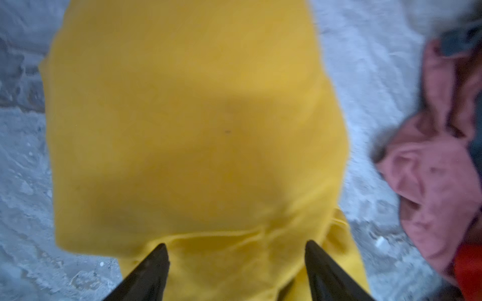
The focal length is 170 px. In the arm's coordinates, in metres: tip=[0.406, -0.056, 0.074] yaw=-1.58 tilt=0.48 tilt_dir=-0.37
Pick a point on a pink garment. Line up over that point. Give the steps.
Pink garment: at (425, 167)
Where the gripper would land: (222, 210)
Gap right in the image ~ 0.220 m
Gap up in the image ~ 0.036 m
Image right, in the arm's axes = (cos(yaw), sin(yaw)) = (cos(-1.58), sin(-1.58)) = (-0.009, -1.000)
Image up, in the arm's axes = (-sin(yaw), cos(yaw)) = (1.000, -0.009)
Move = gap right * image right + gap up * image up = 0.220 * (-0.009, -1.000) + 0.036 * (1.000, -0.009) = (0.034, -0.220) m
New position = tip + move = (0.406, -0.056) + (0.034, -0.220) = (0.440, -0.276) m
Distance to move = sqrt(0.034**2 + (-0.220)**2) = 0.223 m
Already lined up (within 0.02 m)? 0.223 >= 0.02, so no
